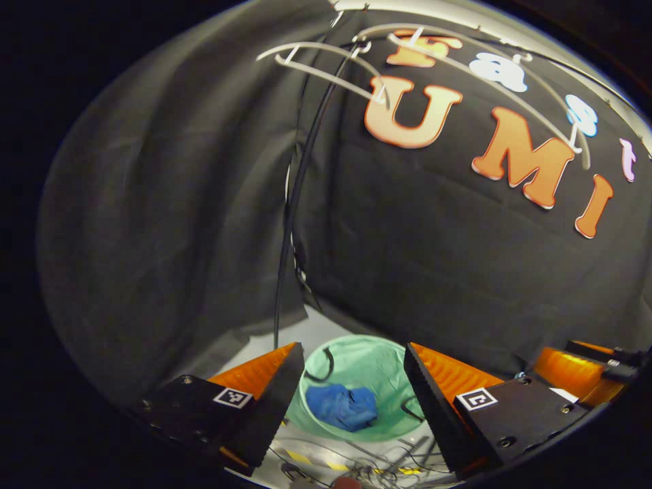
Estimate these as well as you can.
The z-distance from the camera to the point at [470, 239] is 26 inches.
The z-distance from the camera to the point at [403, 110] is 23 inches.
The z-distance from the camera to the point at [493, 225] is 23 inches.
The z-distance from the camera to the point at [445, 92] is 18 inches.
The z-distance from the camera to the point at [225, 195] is 25 inches.
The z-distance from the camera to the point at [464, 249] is 27 inches.
